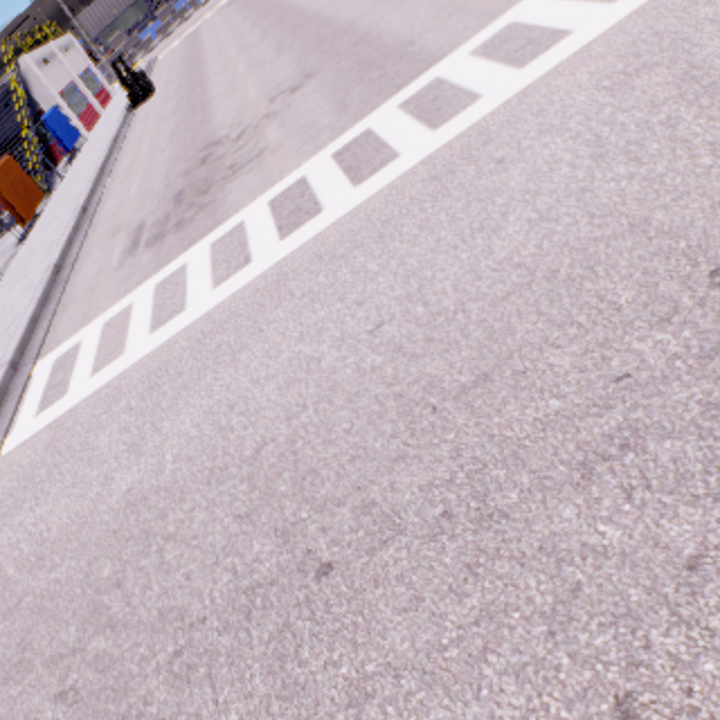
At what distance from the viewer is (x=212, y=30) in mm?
41496

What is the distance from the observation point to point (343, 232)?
8215 mm

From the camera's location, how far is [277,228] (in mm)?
9598

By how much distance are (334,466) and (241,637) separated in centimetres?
138

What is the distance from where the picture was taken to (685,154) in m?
5.77

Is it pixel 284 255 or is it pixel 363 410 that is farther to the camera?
pixel 284 255

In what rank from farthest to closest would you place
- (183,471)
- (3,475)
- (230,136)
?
1. (230,136)
2. (3,475)
3. (183,471)

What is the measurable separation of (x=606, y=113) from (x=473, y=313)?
8.11 ft

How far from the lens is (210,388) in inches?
278

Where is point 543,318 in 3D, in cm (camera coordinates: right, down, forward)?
(114, -23, 512)

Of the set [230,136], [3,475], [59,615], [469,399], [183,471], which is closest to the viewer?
[469,399]

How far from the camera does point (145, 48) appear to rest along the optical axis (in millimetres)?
74861

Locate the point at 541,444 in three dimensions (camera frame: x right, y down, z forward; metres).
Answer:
(0.96, 0.49, 4.22)

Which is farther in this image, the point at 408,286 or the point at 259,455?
the point at 408,286

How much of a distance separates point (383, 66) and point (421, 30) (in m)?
0.90

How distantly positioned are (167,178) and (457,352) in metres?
13.3

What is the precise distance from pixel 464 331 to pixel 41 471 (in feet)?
17.2

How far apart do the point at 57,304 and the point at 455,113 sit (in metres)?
8.63

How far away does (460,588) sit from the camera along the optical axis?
12.1ft

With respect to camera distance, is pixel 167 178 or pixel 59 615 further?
pixel 167 178

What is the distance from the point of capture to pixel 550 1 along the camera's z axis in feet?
33.4

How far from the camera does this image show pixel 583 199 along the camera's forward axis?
6.03 metres

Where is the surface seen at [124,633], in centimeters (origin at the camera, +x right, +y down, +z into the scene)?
(-167, 195, 474)
